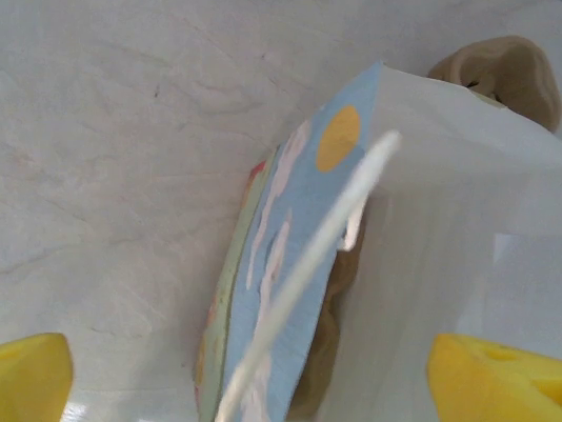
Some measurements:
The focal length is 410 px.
Could you tell me how far to the left or right the brown cup carrier near (x=506, y=69) is from the fingers?
Right 252 mm
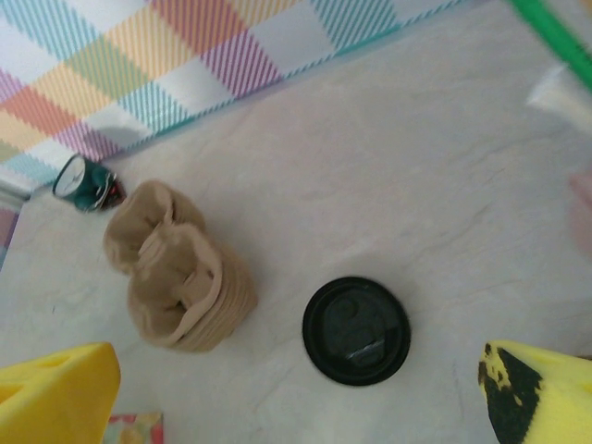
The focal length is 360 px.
Could you tell me how far to the left or right the black lid is from the fingers?
Right 54 mm
